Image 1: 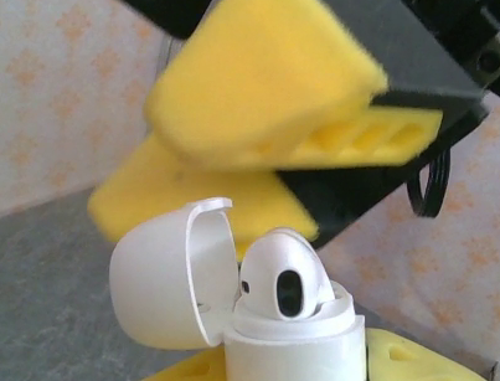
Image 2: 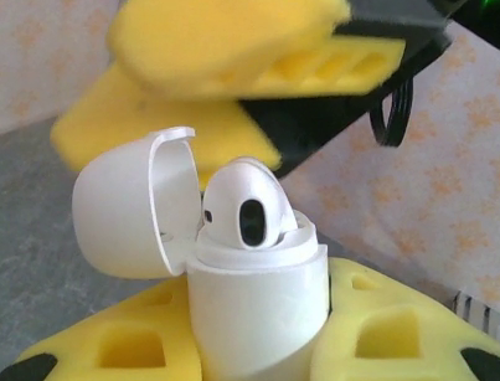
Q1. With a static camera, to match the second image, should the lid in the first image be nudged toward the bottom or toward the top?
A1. Toward the top.

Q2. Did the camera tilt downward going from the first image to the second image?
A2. Yes.

